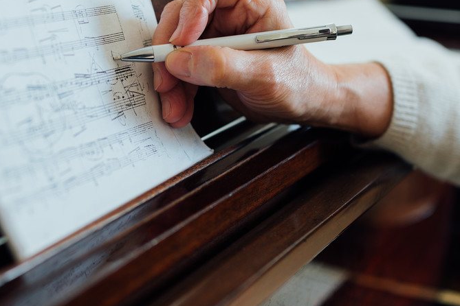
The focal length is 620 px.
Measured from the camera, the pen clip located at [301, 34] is 13.9 in away.
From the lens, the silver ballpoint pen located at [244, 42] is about 14.0 in away.
